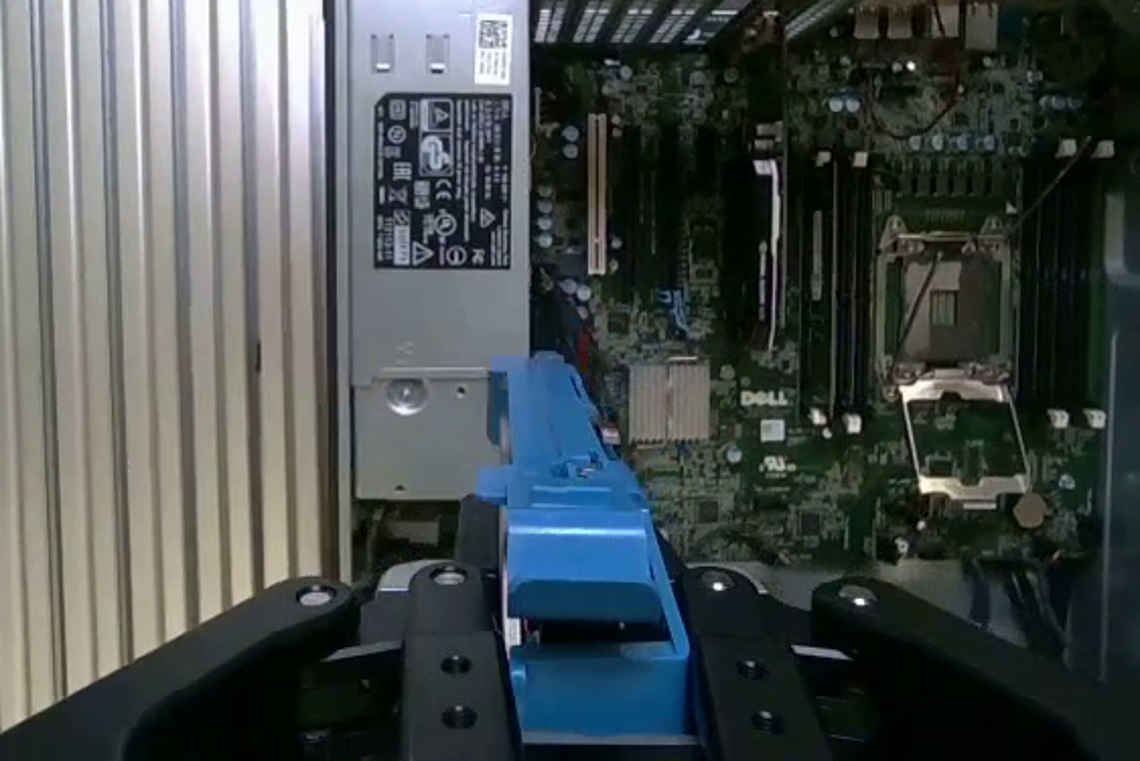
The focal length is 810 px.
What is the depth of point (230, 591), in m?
0.483
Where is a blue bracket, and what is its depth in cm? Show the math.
Position in the image: (583, 557)
Edges: (506, 562), (654, 535)
Apparent size = √((654 - 506)² + (562 - 535)²) = 150 px
Physical size ≈ 2.1 cm
Distance from the camera = focal length · physical size / apparent size = 810 · 2.1 / 150 = 11.3 cm
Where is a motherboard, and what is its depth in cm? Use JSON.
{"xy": [818, 252], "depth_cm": 44.4}
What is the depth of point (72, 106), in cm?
47.2
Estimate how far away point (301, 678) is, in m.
0.103
